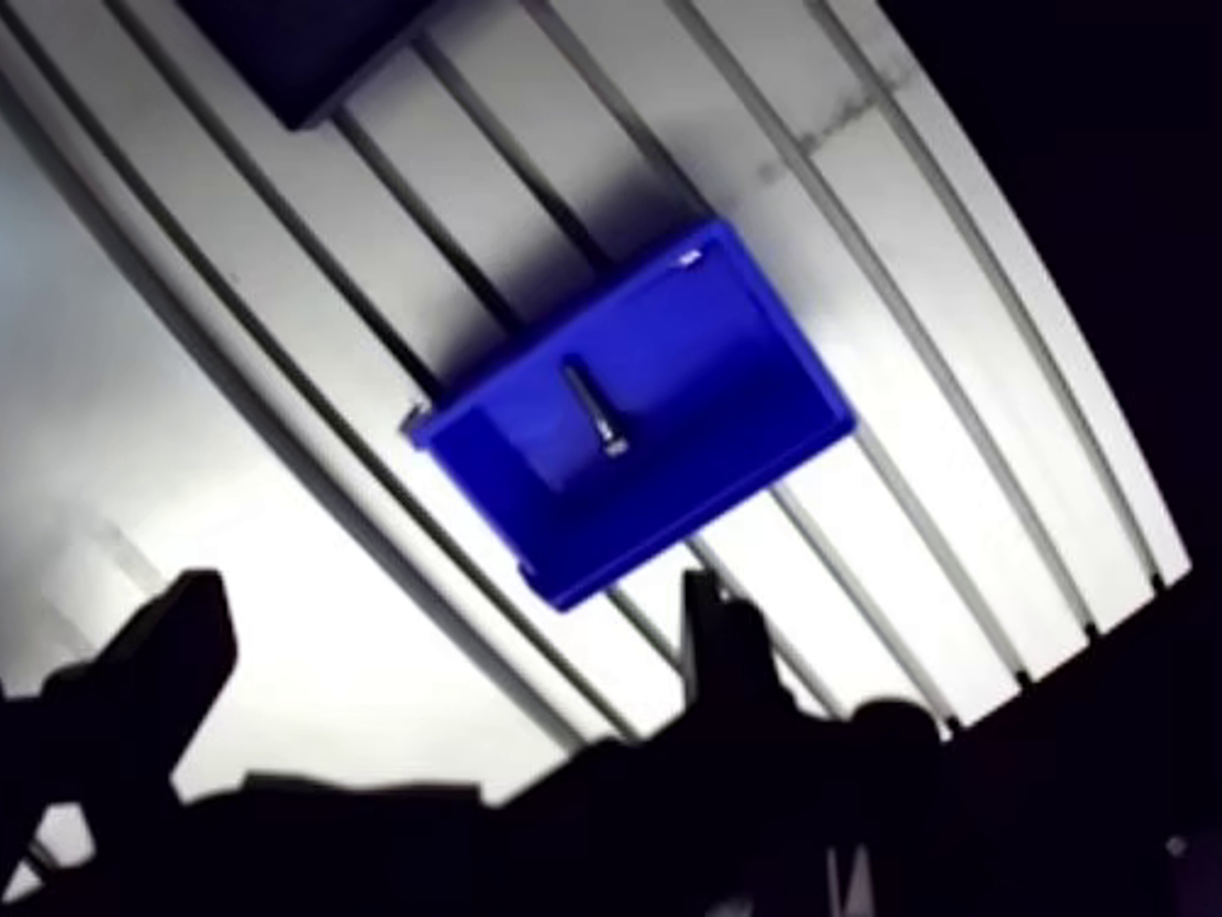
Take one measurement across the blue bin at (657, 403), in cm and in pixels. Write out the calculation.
Physical size ≈ 10.5 cm
Edges: (560, 315), (698, 528)
Size in the image = √((698 - 560)² + (528 - 315)²) = 254 px
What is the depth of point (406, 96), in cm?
38.6
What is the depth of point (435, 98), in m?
0.39
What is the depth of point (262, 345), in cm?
43.3
